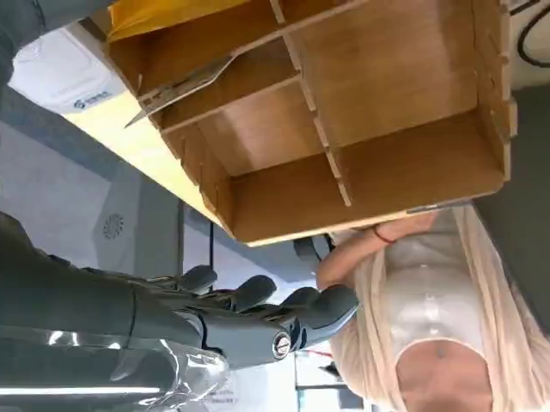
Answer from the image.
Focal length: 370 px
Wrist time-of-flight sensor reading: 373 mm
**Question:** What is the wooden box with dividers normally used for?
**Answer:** Storing and sorting small items

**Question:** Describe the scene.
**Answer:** The view looks upside down, with a dark robotic hand reaching in from the left and a brown wooden organizer with compartments at the top. A person in a white top and a light cream outer layer is on the right. The floor and furniture behind are mostly grey and white.

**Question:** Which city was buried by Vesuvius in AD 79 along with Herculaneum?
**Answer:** Pompeii was buried by the eruption of Vesuvius in AD 79.

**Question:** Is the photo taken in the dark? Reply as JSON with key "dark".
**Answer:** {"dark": false}

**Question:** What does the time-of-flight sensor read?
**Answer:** 373 mm

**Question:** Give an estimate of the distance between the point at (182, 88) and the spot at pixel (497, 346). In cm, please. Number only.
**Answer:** 72.7

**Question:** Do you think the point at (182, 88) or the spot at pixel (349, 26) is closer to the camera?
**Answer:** point at (182, 88)

